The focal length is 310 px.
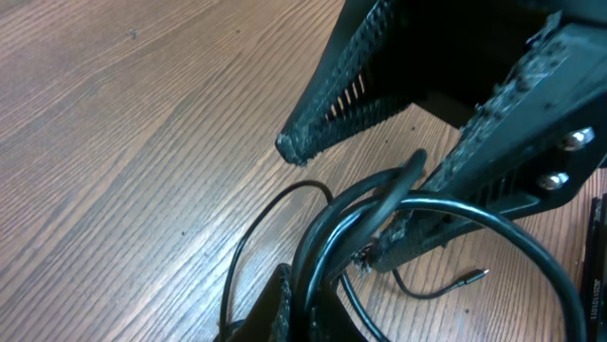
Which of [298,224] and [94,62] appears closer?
[298,224]

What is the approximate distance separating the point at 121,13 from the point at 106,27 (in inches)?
1.20

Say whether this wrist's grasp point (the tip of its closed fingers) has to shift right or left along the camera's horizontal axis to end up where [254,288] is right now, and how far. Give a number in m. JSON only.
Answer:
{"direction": "left", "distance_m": 0.045}

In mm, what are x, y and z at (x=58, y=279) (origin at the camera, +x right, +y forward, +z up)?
(-209, 259, -92)

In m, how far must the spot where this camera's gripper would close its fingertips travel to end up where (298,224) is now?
0.221

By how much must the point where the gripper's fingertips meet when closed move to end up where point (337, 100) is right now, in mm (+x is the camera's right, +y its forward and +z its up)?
(14, 32, 63)

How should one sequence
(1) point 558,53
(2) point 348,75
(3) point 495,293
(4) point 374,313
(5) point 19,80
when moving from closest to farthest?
(1) point 558,53
(2) point 348,75
(4) point 374,313
(3) point 495,293
(5) point 19,80

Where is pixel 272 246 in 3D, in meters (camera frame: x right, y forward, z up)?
(-0.031, 0.301, -0.073)

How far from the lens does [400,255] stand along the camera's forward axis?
0.102m

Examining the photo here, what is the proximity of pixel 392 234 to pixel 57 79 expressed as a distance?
16.45 inches

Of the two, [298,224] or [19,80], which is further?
[19,80]

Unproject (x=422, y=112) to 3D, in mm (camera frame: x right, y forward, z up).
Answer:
(159, 413, 79)

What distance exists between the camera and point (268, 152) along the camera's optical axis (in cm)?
34.8

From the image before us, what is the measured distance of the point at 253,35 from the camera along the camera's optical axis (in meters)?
0.429

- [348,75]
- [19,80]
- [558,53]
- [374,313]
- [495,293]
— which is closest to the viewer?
[558,53]

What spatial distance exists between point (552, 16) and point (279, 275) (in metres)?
0.099

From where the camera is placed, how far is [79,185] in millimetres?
297

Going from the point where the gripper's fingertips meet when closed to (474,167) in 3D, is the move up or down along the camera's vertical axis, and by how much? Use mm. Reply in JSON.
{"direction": "up", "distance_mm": 35}

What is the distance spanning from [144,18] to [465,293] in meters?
0.512

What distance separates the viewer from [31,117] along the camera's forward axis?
1.056ft

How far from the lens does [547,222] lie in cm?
36.5

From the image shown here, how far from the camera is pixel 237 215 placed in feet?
1.016

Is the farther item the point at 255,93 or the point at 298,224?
the point at 255,93

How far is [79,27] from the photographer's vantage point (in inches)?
15.24

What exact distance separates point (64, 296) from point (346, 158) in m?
0.297

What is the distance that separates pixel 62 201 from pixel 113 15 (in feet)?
0.864

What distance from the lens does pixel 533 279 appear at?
32.9cm
